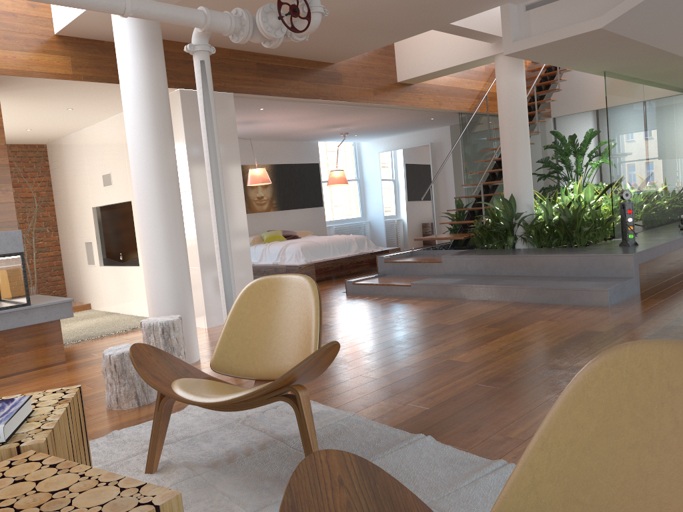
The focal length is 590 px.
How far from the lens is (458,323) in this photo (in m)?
4.83

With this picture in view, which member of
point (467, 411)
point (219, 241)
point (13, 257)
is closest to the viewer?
point (467, 411)

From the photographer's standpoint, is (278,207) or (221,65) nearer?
(221,65)

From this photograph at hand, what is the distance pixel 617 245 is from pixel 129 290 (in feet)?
17.6

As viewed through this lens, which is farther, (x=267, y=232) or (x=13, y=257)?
(x=267, y=232)

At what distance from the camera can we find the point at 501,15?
17.6 feet

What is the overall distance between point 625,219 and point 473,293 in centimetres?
171

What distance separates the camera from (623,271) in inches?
211

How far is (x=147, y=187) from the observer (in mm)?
4180

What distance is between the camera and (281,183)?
35.7ft

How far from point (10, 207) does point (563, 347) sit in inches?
162

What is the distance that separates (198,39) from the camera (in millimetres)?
3759

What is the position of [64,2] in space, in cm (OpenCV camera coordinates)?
(-141, -130, 302)

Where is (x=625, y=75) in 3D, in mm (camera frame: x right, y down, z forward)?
(3375, -2148, 7018)

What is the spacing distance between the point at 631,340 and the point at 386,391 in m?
1.73

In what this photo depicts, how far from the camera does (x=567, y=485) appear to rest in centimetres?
112

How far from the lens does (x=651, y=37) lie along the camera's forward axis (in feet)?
17.6

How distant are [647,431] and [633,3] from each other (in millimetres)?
4529

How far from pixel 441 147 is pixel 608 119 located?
4.70m

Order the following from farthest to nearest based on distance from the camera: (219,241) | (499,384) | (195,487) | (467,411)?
(219,241) > (499,384) > (467,411) > (195,487)

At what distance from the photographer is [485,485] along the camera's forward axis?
2.10 m

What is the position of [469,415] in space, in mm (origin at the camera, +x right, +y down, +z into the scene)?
(604, 756, 2798)

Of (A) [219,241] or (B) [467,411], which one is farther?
(A) [219,241]
